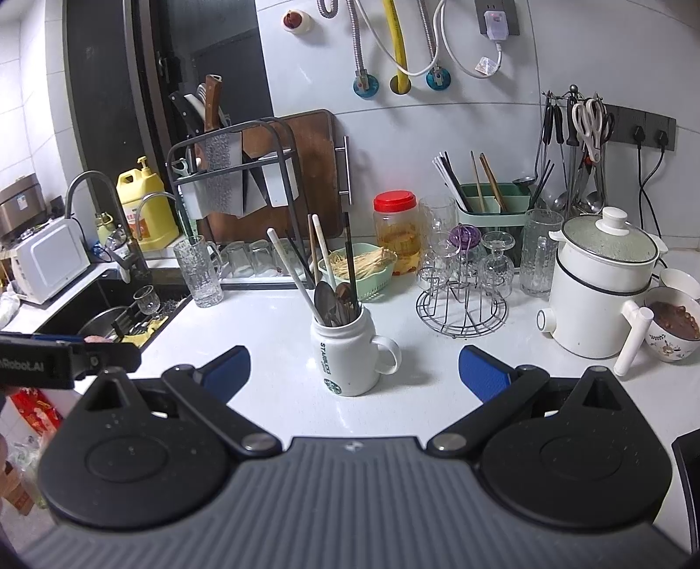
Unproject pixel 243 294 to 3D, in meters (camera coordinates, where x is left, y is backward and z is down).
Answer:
(0.265, -0.739, 0.060)

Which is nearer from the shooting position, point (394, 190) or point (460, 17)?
point (460, 17)

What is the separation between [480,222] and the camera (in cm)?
59.9

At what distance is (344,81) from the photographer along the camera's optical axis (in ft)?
2.069

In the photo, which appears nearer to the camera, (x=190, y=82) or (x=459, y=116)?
(x=459, y=116)

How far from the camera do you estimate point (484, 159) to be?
0.564 meters

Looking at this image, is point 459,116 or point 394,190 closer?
point 459,116

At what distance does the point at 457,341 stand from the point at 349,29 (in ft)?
2.186

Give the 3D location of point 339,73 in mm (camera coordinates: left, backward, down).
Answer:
(32, -622, -433)

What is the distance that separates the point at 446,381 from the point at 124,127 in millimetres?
1339

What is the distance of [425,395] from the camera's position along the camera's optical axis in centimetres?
42.1

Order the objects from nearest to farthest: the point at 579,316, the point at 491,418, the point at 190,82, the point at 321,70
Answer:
1. the point at 491,418
2. the point at 579,316
3. the point at 321,70
4. the point at 190,82

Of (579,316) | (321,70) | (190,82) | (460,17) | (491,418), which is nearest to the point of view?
(491,418)

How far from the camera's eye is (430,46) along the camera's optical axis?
20.86 inches

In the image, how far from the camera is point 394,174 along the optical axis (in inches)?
28.27

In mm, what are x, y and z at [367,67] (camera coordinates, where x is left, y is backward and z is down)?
(-29, -603, -437)

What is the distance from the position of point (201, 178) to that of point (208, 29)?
0.573 metres

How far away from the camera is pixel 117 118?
35.98 inches

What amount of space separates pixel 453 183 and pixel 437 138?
0.437 ft

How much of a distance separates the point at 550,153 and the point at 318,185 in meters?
0.521

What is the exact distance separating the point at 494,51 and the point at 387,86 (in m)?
0.251

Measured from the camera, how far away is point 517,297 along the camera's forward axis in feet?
1.879

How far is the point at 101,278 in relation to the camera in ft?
3.336
